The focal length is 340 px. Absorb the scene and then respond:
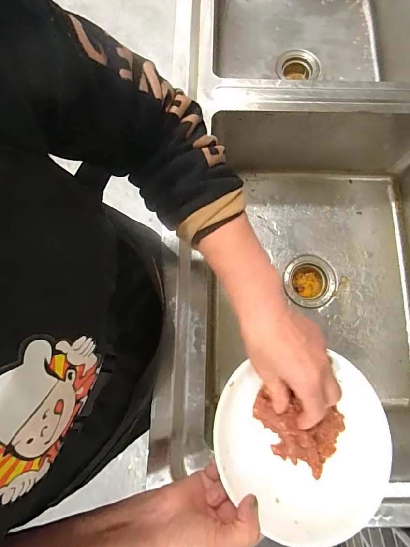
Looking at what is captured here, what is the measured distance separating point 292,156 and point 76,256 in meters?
0.59

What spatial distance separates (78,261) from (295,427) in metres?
0.27

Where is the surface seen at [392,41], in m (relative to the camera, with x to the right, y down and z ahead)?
(0.529, -0.654, 0.846)

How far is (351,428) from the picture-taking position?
14.81 inches

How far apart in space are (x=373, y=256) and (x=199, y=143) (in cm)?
57.2

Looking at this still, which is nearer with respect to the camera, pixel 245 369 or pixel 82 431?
pixel 82 431

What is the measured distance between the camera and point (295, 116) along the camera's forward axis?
537 mm

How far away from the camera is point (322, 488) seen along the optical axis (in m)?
0.37

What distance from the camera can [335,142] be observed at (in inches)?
24.49

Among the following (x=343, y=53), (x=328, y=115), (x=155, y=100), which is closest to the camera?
(x=155, y=100)

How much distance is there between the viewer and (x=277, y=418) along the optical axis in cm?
36.2

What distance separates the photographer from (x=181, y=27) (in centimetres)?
64.8

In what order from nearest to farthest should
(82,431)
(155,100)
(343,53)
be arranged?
1. (155,100)
2. (82,431)
3. (343,53)

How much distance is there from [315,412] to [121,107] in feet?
1.02

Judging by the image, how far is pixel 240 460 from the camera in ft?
1.22

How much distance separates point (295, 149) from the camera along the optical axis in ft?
2.14

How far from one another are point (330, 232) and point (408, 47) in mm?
606

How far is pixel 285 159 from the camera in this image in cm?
70.1

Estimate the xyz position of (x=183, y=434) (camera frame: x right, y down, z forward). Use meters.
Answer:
(-0.022, 0.198, 0.473)

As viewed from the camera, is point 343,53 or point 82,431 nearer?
point 82,431

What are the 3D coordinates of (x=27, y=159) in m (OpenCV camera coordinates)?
(-0.088, -0.059, 0.177)

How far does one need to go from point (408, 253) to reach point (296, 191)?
0.27m

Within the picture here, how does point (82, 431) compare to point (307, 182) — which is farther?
point (307, 182)
